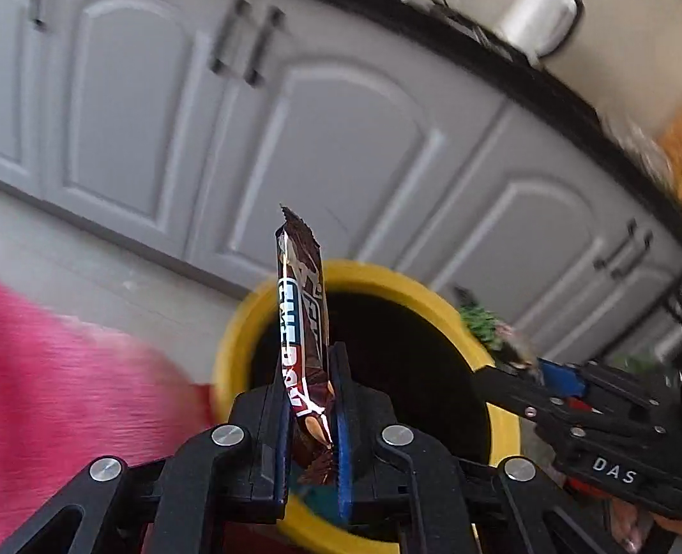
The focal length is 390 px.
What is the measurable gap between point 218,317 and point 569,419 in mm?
834

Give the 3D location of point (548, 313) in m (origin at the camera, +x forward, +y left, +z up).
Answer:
(0.788, -0.463, -0.081)

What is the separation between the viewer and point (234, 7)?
0.458m

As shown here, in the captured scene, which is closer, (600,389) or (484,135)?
(600,389)

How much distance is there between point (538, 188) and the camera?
601 millimetres

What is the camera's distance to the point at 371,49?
0.492 m

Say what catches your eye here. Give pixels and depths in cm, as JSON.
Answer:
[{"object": "yellow trash bin", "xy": [237, 335], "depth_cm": 27.6}, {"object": "brown chocolate bar wrapper", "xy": [303, 322], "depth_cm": 10.7}]

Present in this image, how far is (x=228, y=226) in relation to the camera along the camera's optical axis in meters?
0.737

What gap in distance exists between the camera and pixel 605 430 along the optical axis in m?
0.139

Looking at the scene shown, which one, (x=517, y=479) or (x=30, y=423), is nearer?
(x=517, y=479)

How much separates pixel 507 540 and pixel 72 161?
89.5cm

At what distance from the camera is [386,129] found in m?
0.573

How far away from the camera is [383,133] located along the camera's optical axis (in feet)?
1.899

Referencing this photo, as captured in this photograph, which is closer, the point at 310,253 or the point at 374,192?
the point at 310,253

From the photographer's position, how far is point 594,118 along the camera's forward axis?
2.650 ft

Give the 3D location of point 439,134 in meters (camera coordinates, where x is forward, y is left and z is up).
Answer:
(0.567, -0.155, 0.218)

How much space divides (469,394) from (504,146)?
0.397 meters

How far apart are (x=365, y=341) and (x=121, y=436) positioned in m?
0.307
